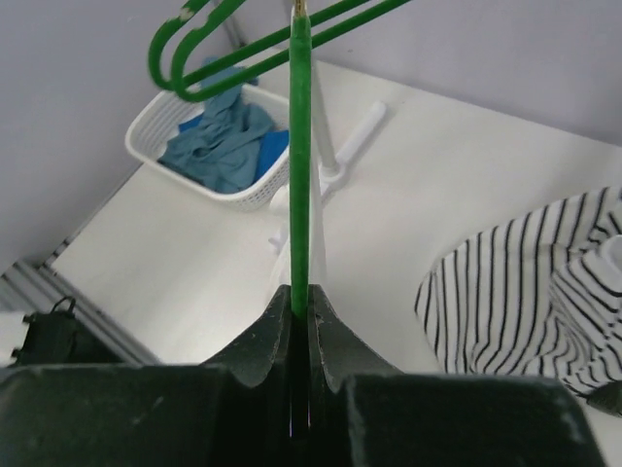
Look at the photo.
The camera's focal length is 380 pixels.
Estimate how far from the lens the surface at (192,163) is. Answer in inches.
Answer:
29.8 in
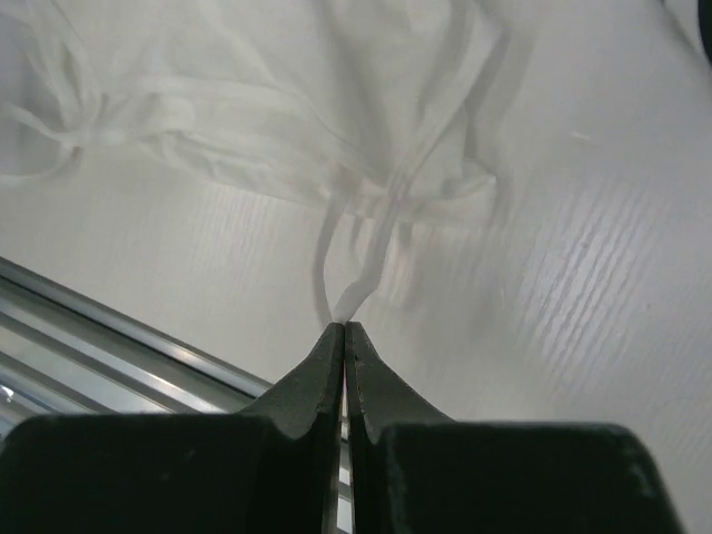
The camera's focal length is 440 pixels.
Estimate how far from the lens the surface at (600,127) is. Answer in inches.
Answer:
7.3 in
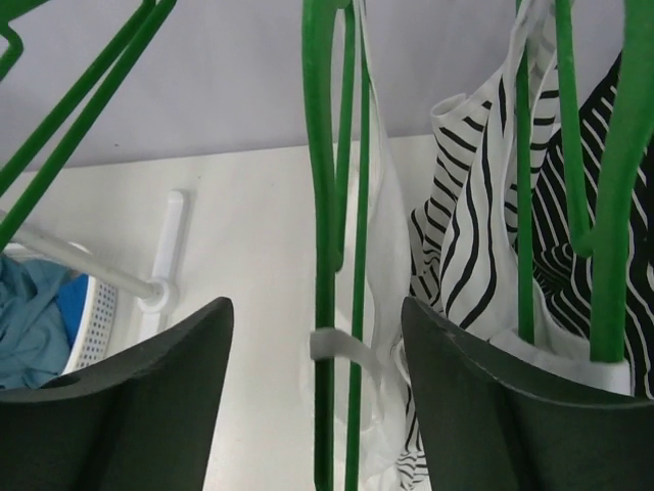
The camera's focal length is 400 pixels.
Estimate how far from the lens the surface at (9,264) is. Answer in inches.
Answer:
25.3 in
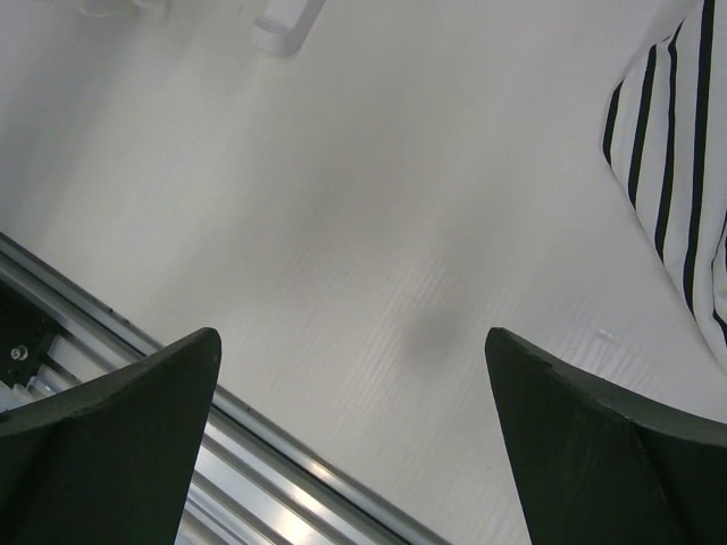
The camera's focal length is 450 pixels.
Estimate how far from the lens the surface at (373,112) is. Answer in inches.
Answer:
13.0 in
